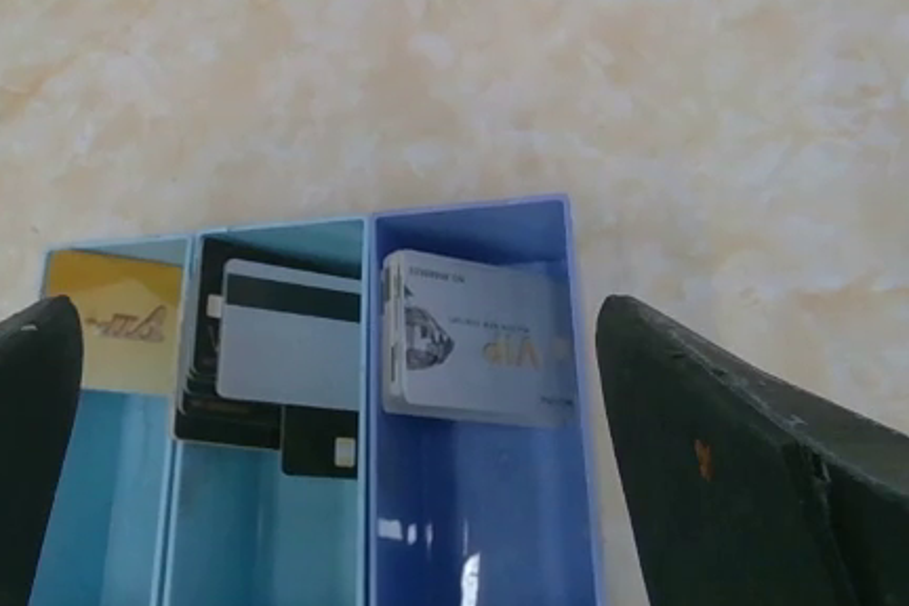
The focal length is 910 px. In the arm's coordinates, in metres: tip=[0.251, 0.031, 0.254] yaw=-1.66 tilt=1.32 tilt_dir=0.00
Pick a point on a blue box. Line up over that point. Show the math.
Blue box: pixel (234, 573)
Going straight down, the gripper lands at: (546, 487)
Offset right in the image ≈ -0.122 m
Offset up in the image ≈ -0.031 m
Image right, in the arm's axes = (cos(yaw), sin(yaw)) = (cos(-1.66), sin(-1.66)) = (-0.089, -0.996)
Image up, in the arm's axes = (-sin(yaw), cos(yaw)) = (0.996, -0.089)
Move = offset right × image right + offset up × image up = -0.122 × (-0.089, -0.996) + (-0.031) × (0.996, -0.089) = (-0.020, 0.124) m
Target = tip + move = (0.251, 0.031) + (-0.020, 0.124) = (0.231, 0.155) m
Length of the move = √((-0.020)² + 0.124²) = 0.126 m
Lined up to begin with (within 0.02 m)? 0.126 ≥ 0.02, so no
